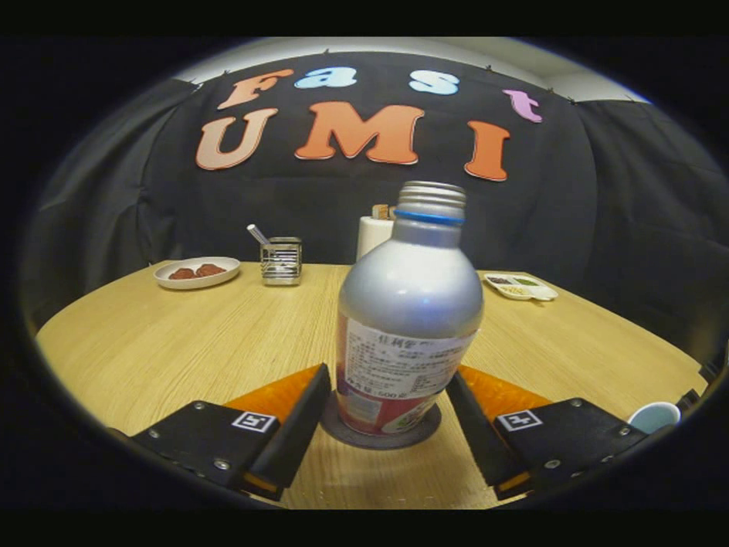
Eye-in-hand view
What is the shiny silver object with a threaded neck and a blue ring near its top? A metal bottle
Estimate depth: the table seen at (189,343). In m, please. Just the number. 0.235
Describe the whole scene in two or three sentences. A silver bottle with a printed label stands on a light wooden table between the two jaws of a gripper. Farther back on the table are a plate of brown food, a patterned container with a handle sticking out, and a pale divided tray. Behind them hangs a dark curtain with colourful letters spelling "Fast UMI".
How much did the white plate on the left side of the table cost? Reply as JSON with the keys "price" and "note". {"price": null, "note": "The photo doesn't show what the plate cost, so I can't tell."}
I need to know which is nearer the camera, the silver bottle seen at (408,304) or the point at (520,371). silver bottle seen at (408,304)
